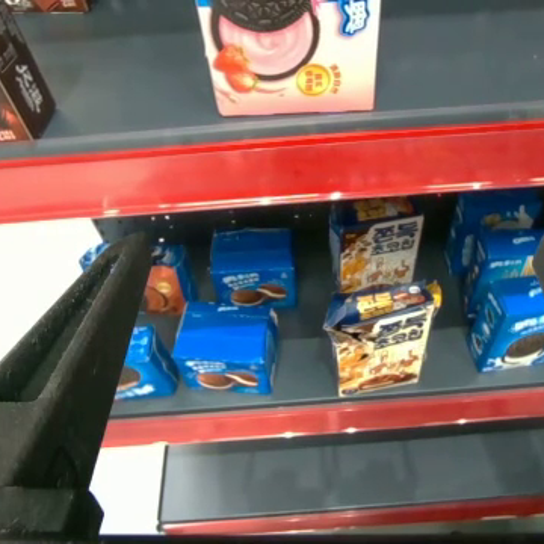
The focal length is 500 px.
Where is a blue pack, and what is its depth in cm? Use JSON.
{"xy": [224, 352], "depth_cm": 55.6}
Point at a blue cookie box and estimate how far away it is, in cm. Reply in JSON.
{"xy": [147, 355], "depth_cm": 55.5}
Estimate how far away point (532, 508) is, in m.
0.929
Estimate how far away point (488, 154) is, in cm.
29.4
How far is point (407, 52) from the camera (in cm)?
33.1
